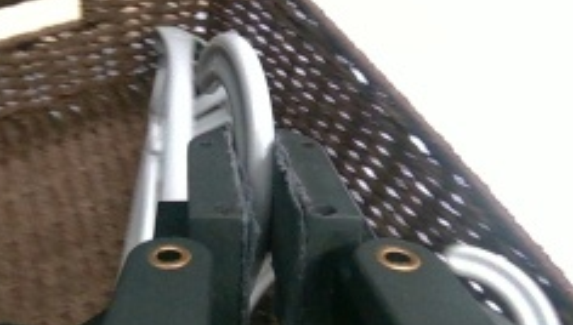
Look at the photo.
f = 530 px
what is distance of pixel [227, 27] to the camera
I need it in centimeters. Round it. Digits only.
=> 34
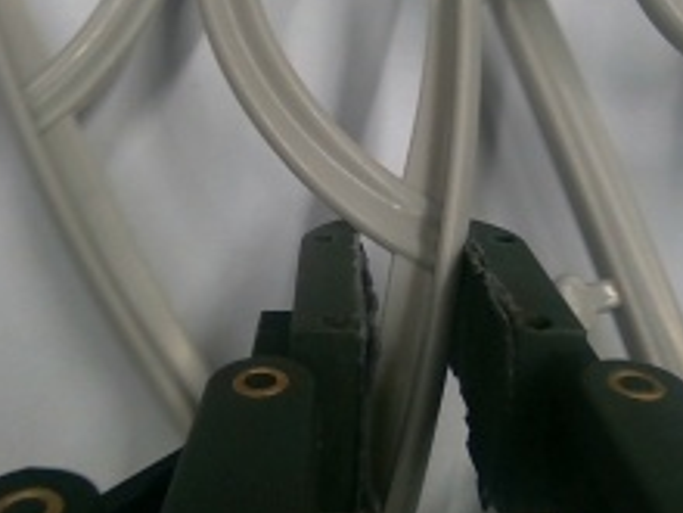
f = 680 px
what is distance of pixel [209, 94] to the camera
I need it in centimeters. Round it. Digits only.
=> 13
